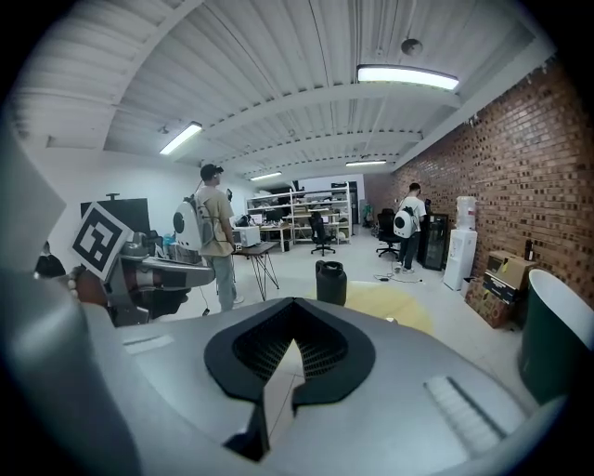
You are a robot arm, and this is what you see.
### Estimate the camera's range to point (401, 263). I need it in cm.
220.2 centimeters

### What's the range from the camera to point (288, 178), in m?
5.160 meters

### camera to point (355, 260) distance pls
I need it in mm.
2977 millimeters

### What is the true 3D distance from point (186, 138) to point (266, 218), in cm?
345.4 centimeters

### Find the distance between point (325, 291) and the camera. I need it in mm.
548 millimeters

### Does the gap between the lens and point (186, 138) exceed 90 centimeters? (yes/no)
yes

